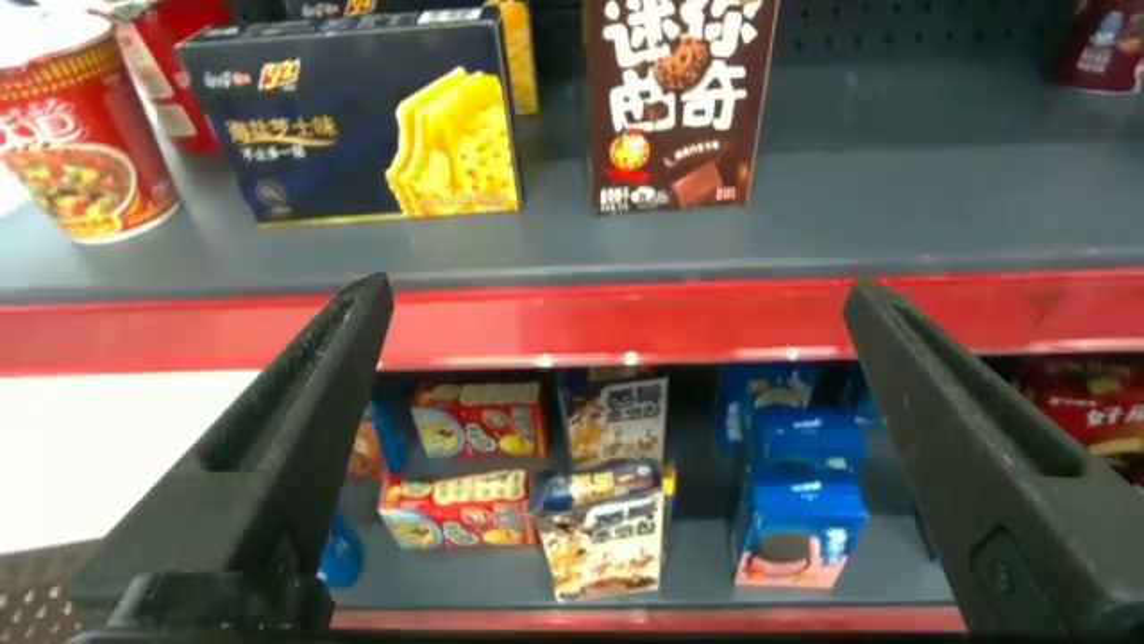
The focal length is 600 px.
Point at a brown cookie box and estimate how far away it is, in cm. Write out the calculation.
Location: (676, 50)
Endpoints: (588, 107), (760, 107)
Span in pixels = 760 − 588 = 172 px
Actual span ≈ 8.5 cm
Depth = focal length × actual span ÷ span in pixels = 600 × 8.5 ÷ 172 = 29.7 cm
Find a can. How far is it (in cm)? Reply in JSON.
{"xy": [81, 154], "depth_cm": 30.3}
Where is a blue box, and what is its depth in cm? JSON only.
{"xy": [799, 519], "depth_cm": 48.2}
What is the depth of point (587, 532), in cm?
48.3
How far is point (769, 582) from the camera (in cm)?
54.4
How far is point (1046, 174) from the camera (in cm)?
34.8
